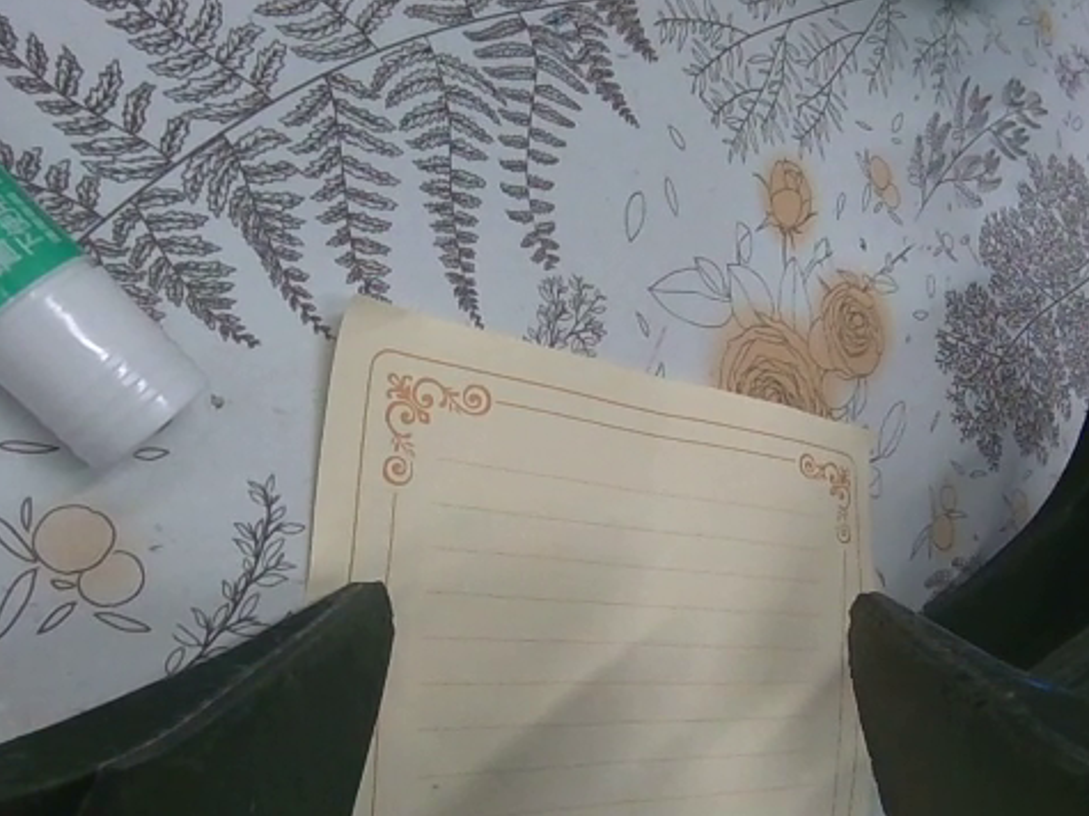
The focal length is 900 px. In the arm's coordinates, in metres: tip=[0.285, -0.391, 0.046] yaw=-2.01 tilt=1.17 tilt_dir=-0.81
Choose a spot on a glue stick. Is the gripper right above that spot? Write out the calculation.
Glue stick: at (51, 328)
Going straight down, the gripper lands at: (517, 616)
Offset right in the image: about -0.082 m
Offset up in the image: about 0.033 m
Image right, in the arm's axes = (cos(yaw), sin(yaw)) = (cos(-2.01), sin(-2.01)) = (-0.425, -0.905)
Image up, in the arm's axes = (-sin(yaw), cos(yaw)) = (0.905, -0.425)
Move = offset right * image right + offset up * image up = -0.082 * (-0.425, -0.905) + 0.033 * (0.905, -0.425) = (0.065, 0.060) m
New position = tip + move = (0.285, -0.391) + (0.065, 0.060) = (0.350, -0.331) m
Distance to move = sqrt(0.065^2 + 0.060^2) = 0.088 m
Lined up (within 0.02 m)? 0.088 >= 0.02, so no
